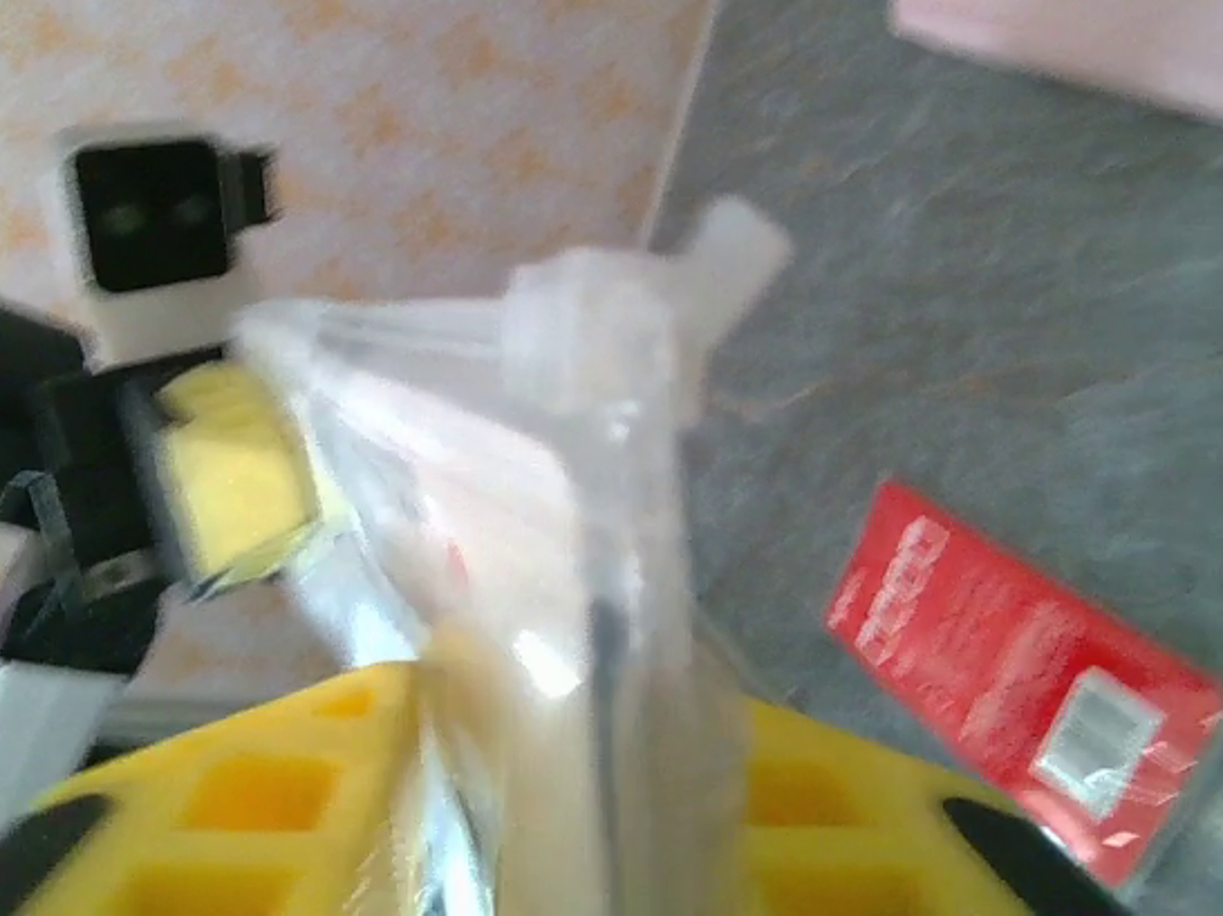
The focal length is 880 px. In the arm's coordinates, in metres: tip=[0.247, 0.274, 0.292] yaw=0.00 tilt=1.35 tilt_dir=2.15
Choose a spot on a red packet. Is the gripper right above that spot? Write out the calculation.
Red packet: pixel (1047, 693)
Going straight down, the gripper lands: right of the picture
Error right in the picture ≈ -0.146 m
Error up in the picture ≈ 0.036 m
Picture right, in the arm's axes = (cos(yaw), sin(yaw)) = (cos(0.00), sin(0.00)) = (1.000, 0.000)
Picture up, in the arm's axes = (-sin(yaw), cos(yaw)) = (0.000, 1.000)
Move = error right · picture right + error up · picture up = -0.146 · (1.000, 0.000) + 0.036 · (0.000, 1.000) = (-0.146, 0.036) m
New position = tip + move = (0.247, 0.274) + (-0.146, 0.036) = (0.101, 0.310) m
Distance to move = √((-0.146)² + 0.036²) = 0.150 m
Lined up (within 0.02 m)? 0.150 ≥ 0.02, so no
